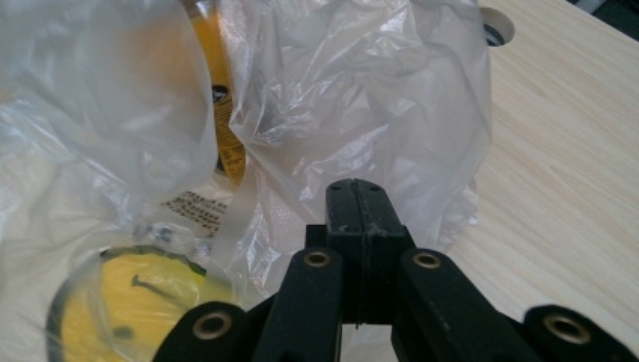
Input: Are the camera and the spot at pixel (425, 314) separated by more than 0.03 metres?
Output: Yes
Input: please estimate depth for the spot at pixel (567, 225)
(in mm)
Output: Roughly 232 millimetres
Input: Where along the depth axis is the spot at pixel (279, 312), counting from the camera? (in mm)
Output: Roughly 56 millimetres
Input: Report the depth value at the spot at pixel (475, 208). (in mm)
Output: Roughly 233 millimetres
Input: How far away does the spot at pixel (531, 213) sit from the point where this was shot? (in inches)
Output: Roughly 9.3 inches
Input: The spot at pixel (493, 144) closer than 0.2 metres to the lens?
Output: No
